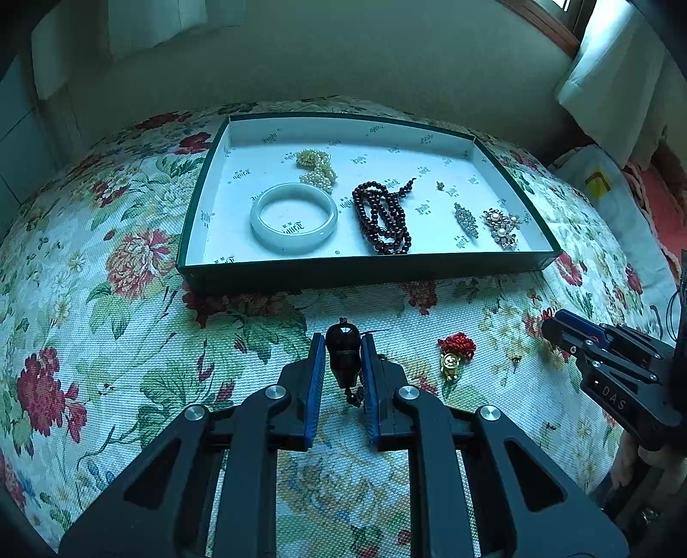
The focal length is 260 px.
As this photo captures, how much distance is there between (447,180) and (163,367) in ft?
1.066

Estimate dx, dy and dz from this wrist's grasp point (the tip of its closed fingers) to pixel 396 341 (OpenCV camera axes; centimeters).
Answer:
(3.5, 0.7, 3.4)

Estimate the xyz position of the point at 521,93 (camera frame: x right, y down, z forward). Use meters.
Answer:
(0.468, -0.481, 0.446)

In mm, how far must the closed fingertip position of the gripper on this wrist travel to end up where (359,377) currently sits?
21

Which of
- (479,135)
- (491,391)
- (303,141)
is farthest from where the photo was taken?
(479,135)

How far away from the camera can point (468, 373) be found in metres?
0.158

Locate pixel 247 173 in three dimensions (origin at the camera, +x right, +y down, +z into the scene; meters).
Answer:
(-0.093, -0.102, 0.233)

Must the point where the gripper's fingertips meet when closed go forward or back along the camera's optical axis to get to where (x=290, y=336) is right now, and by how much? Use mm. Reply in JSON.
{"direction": "forward", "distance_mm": 26}

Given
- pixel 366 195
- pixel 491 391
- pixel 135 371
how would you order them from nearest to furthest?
pixel 135 371 < pixel 491 391 < pixel 366 195

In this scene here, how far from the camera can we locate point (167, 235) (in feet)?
0.596

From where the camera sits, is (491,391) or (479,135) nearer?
(491,391)

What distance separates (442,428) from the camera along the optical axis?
59 millimetres

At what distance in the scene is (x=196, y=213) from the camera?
0.540ft

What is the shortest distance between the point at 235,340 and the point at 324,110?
35.7cm

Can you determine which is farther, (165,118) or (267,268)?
(165,118)

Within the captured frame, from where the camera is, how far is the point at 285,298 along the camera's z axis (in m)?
0.170

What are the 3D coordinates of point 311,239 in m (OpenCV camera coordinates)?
(-0.023, -0.027, 0.189)

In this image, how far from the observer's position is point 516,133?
55.5 cm

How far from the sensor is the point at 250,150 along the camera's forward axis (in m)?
0.257

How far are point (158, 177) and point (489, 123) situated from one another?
2.378 ft

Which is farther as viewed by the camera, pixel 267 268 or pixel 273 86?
pixel 273 86

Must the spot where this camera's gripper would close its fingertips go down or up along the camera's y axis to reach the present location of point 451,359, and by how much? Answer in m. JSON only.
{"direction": "down", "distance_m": 0.019}

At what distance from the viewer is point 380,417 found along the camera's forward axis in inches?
2.70

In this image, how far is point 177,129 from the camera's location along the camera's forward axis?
1.029ft

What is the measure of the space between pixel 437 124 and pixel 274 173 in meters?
0.375

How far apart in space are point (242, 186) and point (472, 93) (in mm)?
585
